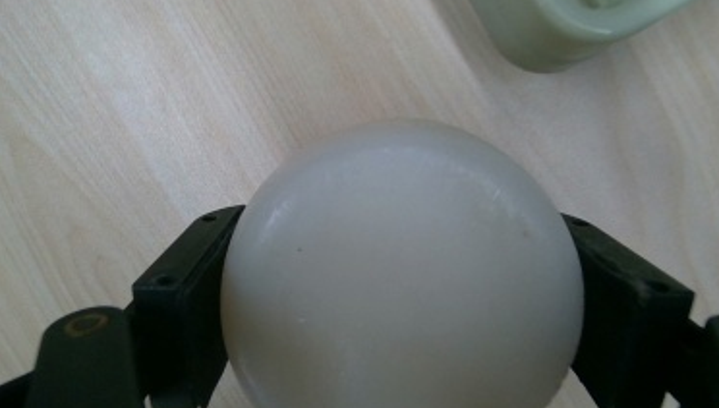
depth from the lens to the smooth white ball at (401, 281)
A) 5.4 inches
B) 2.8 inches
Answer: B)
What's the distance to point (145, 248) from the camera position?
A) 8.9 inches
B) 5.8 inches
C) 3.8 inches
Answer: B)
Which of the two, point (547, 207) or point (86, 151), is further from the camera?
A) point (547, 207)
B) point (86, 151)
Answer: B)
